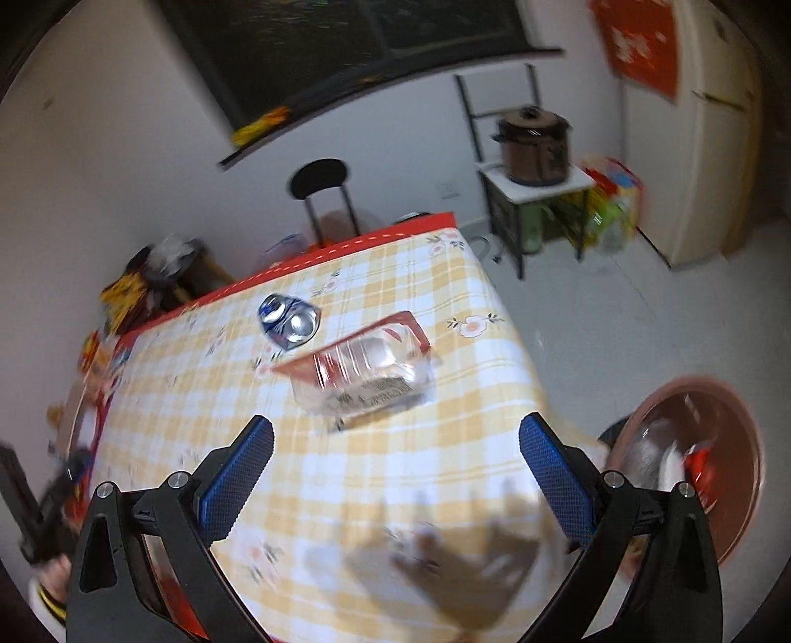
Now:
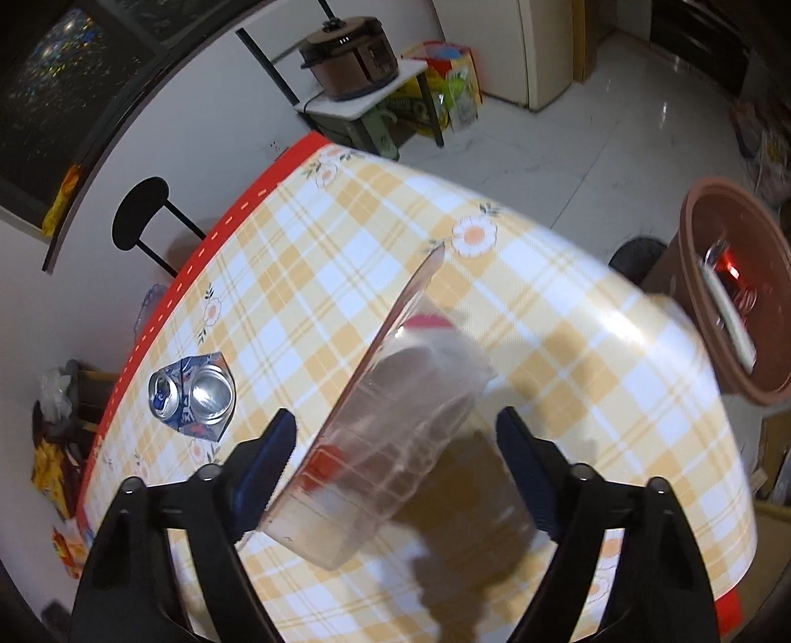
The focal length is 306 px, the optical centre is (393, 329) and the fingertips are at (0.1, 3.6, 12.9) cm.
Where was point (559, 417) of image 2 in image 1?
[446, 437]
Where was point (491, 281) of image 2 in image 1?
[463, 352]
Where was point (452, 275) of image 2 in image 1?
[450, 340]
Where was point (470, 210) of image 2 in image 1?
[483, 313]
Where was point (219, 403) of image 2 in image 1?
[303, 332]
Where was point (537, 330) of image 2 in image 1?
[465, 387]
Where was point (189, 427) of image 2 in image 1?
[274, 334]
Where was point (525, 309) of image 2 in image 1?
[466, 375]
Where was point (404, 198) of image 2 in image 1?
[460, 288]
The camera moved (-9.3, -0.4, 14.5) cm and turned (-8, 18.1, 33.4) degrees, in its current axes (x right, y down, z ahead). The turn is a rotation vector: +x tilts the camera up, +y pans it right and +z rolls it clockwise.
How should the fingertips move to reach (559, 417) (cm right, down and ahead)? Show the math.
Match in image 1: (446, 437)
Lens distortion: too large to triangulate
Depth by eye ≈ 15.0 cm
Right of the camera ≈ 9.4 cm
Down from the camera ≈ 5.0 cm
Offset = (right, down, depth) - fingertips = (9.4, 5.0, 15.0) - (0.1, 3.6, 12.9) = (9.3, 1.4, 2.1) cm
Would closing now pinch that exact spot? no
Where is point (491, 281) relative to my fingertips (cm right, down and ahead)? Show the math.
Match in image 1: (463, 352)
Lens distortion: small
Without the rotation = (463, 352) rotated by (8, -18.1, -33.4) degrees = (359, 297)
Disparity in x = 359 - 491 = -132 px
Pixels from centre = 359 - 393 = -34 px
Depth = (focal length · move right - pixels from centre · move ahead) / disparity = (306 · (-9.3) - (-34) · 14.5) / (-132) = (-2845.8 - (-493)) / (-132) = -2352.8 / (-132) = 17.8 cm
Right of the camera ≈ 6.0 cm
Down from the camera ≈ -2.9 cm
Offset = (right, down, depth) - fingertips = (6.0, -2.9, 17.8) - (0.1, 3.6, 12.9) = (5.9, -6.5, 4.9) cm
Would closing now pinch that exact spot? no
